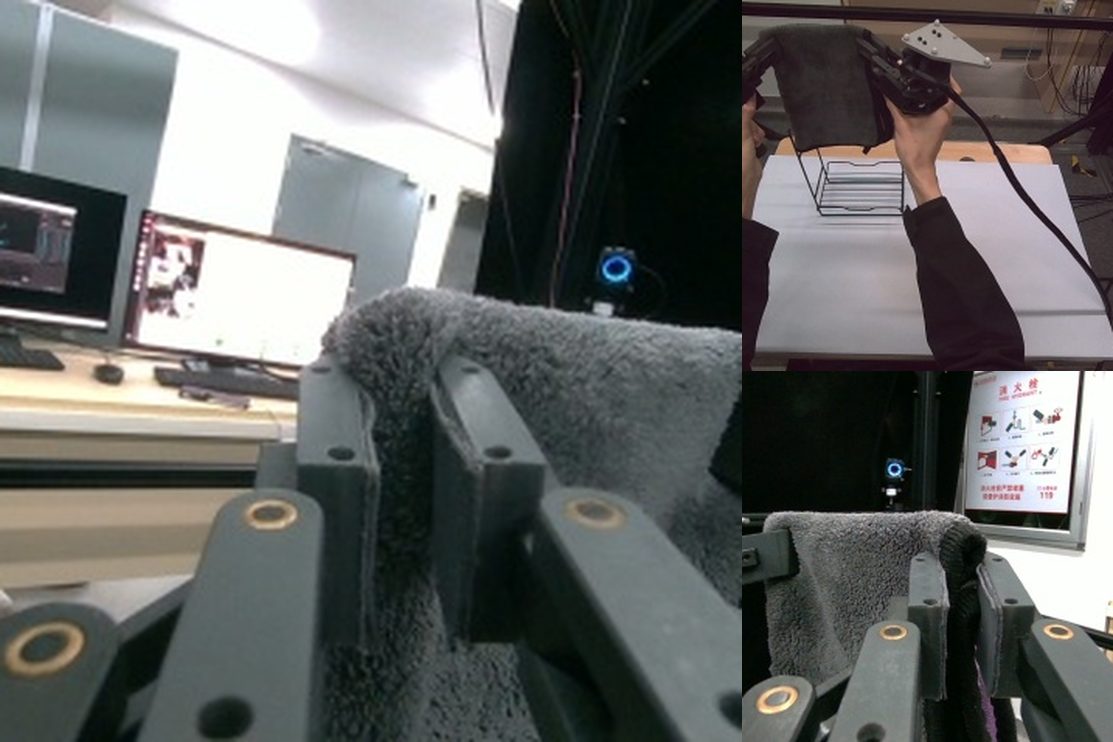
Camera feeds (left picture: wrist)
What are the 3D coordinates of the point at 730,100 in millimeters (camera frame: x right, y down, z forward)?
(702, -530, 1362)

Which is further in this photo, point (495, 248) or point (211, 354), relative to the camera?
point (211, 354)

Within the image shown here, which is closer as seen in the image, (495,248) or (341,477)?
(341,477)

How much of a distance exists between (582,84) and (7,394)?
1329 mm

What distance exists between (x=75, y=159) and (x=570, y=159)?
4.045ft

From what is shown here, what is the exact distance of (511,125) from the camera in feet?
4.678

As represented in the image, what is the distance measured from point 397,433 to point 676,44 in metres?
1.635

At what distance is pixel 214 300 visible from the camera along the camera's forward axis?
1747 mm

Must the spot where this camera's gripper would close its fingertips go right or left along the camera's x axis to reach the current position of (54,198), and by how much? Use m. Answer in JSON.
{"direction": "left", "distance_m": 0.739}

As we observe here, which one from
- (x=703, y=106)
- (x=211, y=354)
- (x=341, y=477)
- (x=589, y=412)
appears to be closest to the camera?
(x=341, y=477)

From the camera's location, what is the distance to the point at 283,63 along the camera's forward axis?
14.016 feet

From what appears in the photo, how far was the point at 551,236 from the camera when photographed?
1.506 metres

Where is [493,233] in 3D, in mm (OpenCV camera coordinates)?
(260, -298, 1472)

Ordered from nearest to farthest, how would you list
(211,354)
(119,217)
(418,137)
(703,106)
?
(703,106)
(119,217)
(211,354)
(418,137)

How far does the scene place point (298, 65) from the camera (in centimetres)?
435.4

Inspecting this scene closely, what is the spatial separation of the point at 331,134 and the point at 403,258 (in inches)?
44.67

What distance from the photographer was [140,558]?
1.453 metres

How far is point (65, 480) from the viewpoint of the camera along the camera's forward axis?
98.8cm

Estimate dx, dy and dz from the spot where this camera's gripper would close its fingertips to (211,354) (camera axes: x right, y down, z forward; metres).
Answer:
(-0.431, -0.052, 1.661)

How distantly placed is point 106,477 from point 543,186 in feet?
3.540

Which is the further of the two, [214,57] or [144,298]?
[214,57]

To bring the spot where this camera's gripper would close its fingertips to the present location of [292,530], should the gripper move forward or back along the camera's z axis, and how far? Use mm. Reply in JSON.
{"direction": "back", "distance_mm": 46}

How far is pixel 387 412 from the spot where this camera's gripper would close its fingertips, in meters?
0.010

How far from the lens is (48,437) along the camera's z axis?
48.27 inches

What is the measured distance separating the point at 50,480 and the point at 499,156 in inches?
42.16

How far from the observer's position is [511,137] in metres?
1.432

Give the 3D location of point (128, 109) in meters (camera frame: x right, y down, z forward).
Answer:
(-0.657, -0.707, 1.753)
